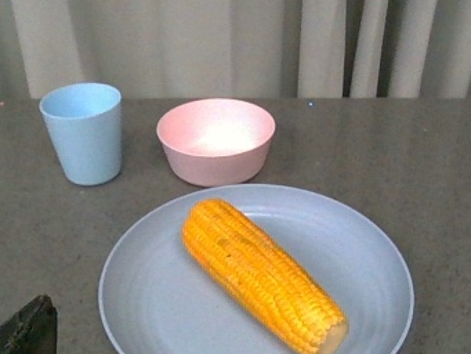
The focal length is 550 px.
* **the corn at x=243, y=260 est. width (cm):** 4.8
